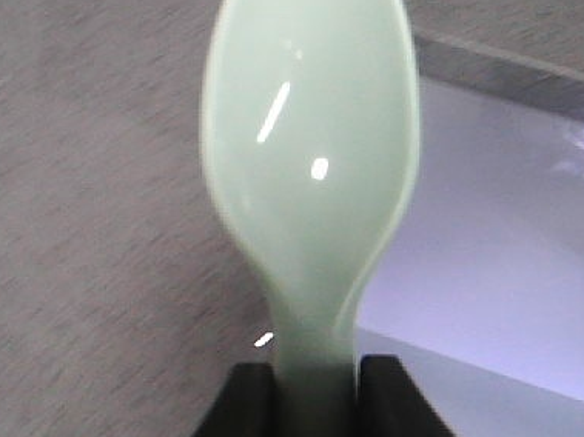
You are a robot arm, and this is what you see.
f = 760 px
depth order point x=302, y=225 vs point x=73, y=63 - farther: point x=73, y=63
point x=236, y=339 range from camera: 15.7 in
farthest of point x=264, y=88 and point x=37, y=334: point x=37, y=334
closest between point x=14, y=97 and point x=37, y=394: point x=37, y=394
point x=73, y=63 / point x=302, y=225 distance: 14.5 in
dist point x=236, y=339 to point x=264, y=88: 11.0 in
